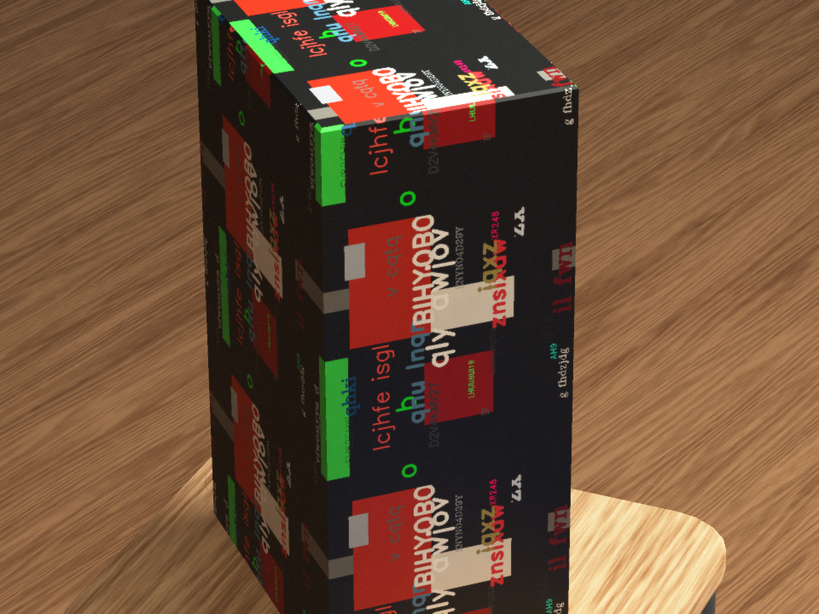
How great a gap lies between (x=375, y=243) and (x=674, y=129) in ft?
2.931

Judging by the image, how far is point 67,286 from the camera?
5.038 feet

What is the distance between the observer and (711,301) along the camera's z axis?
152.0 cm

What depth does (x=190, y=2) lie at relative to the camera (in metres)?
1.826

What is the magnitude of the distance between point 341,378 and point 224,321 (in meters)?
0.080

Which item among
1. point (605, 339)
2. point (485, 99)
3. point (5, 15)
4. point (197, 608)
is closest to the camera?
point (485, 99)

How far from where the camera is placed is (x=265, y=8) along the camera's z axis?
84.6 centimetres

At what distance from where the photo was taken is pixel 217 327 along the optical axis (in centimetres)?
89.4

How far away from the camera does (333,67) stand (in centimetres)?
81.3

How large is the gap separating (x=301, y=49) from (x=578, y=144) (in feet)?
2.790

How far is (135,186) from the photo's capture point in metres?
1.627

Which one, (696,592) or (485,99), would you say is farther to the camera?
(696,592)

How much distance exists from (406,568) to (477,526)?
0.068ft

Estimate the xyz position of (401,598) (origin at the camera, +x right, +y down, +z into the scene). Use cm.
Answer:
(-0.2, 7.3, 85.1)

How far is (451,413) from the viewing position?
0.832 meters

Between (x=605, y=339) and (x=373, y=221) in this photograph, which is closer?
(x=373, y=221)

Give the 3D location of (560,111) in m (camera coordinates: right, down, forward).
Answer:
(0.036, -0.047, 0.805)

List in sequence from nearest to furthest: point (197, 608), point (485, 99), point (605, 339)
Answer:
1. point (485, 99)
2. point (197, 608)
3. point (605, 339)

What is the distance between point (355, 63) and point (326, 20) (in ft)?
0.089

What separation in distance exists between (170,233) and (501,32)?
76.4cm

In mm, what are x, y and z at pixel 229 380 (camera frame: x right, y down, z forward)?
(-48, 20, 893)

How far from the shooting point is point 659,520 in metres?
0.929
